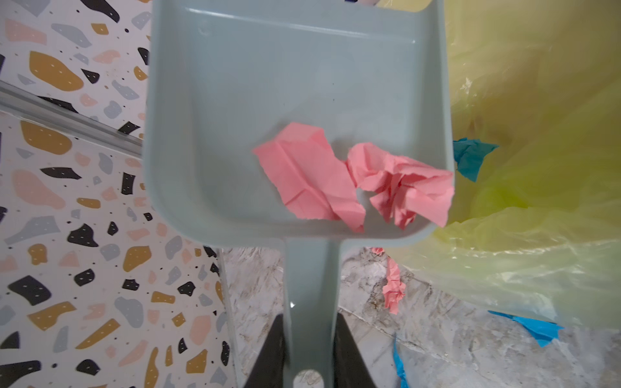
Operator: Would moving the gripper leftward in the image take it from the dustpan located at (255, 66) toward the blue scrap located at (544, 330)?
A) no
B) yes
Robot: A
Operator: To crop away whatever lies beyond the blue scrap located at (544, 330), on the side opposite the dustpan located at (255, 66), which edge of the image would you trim, left or right?
A) right
B) left
Robot: A
Operator: Which of the dustpan located at (255, 66) or the blue scrap located at (544, 330) would a ball rolled straight from the camera at constant speed hit first, if aimed at each in turn?
A) the blue scrap
B) the dustpan
Robot: B
Operator: If the two objects were slid sideways until they lined up along the camera's line of sight, which would block the other from view, the blue scrap located at (544, 330) or the dustpan located at (255, 66)?
A) the blue scrap
B) the dustpan
Robot: B
